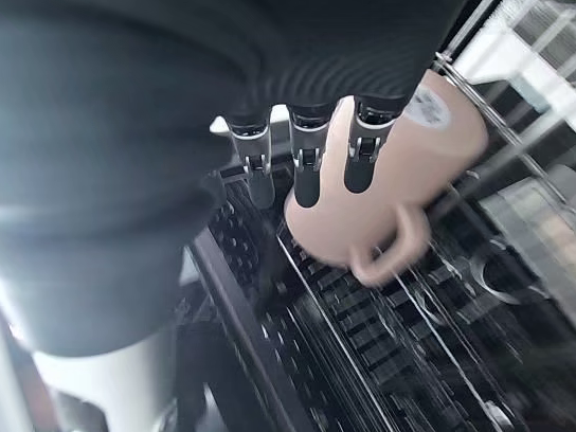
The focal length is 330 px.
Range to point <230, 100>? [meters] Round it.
0.07 m

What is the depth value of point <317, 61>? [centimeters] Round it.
7 cm

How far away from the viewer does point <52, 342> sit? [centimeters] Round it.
8 cm

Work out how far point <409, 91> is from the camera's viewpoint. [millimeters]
91 mm

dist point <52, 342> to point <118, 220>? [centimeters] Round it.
5 cm

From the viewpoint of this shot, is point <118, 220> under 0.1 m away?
yes

